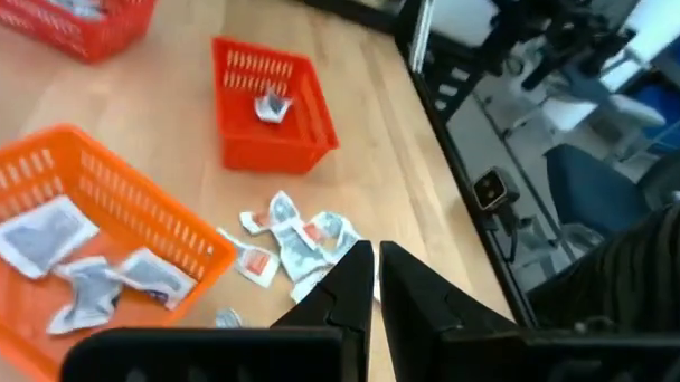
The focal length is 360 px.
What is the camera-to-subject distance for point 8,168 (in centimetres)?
21.9

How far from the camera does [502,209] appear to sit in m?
0.467

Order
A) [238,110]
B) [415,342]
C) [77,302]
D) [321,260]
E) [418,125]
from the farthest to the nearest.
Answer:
[418,125]
[238,110]
[321,260]
[77,302]
[415,342]

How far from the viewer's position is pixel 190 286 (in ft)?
0.828

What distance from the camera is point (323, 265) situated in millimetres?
310

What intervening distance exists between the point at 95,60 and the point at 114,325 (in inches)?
10.80

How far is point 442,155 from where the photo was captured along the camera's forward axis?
0.507m

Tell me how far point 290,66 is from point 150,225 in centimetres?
24.0

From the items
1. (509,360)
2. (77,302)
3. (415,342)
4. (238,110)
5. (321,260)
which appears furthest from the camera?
(238,110)

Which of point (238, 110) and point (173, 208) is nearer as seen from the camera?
point (173, 208)

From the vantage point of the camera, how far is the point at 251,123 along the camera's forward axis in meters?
0.389

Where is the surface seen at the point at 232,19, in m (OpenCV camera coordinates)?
(-0.153, -0.243, 0.514)

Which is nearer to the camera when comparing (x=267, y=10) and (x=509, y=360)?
(x=509, y=360)

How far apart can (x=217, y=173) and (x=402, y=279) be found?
0.933 feet

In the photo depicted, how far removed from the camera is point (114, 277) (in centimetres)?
23.6

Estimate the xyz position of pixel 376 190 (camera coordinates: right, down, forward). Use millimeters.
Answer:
(40, -1, 402)

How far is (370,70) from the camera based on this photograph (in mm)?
580

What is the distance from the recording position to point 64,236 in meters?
0.244

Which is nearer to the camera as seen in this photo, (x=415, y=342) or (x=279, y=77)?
(x=415, y=342)

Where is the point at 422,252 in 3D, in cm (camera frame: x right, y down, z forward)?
(8.4, 6.4, 37.0)

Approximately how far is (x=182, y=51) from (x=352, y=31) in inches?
12.71

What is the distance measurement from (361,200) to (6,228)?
28.1 centimetres
